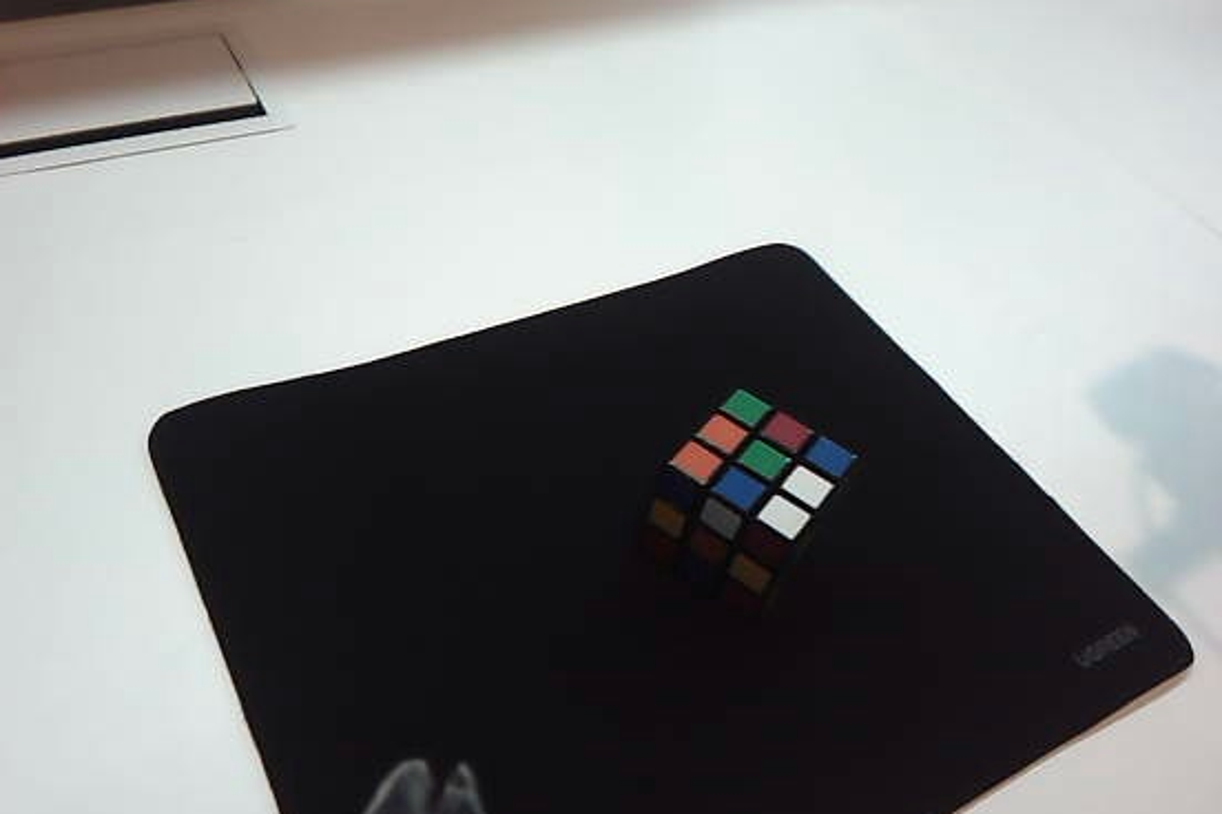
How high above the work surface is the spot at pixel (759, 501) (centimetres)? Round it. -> Its height is 6 cm.
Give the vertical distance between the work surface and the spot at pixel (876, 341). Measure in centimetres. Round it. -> It's 0 cm up.
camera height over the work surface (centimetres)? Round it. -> It's 36 cm up.
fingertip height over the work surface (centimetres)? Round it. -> The tips are 26 cm up.
